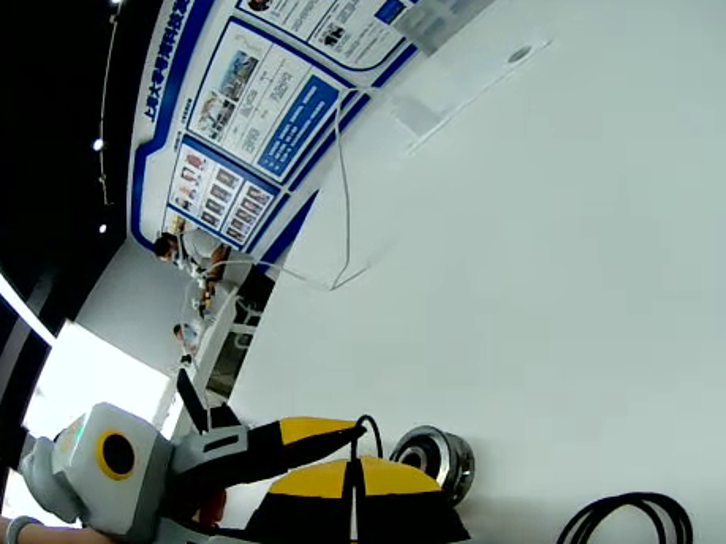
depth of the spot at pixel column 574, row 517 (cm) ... 8
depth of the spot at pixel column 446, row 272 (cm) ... 24
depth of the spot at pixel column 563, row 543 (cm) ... 7
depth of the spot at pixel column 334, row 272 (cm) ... 45
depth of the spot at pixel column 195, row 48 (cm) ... 185
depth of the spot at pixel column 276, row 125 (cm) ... 236
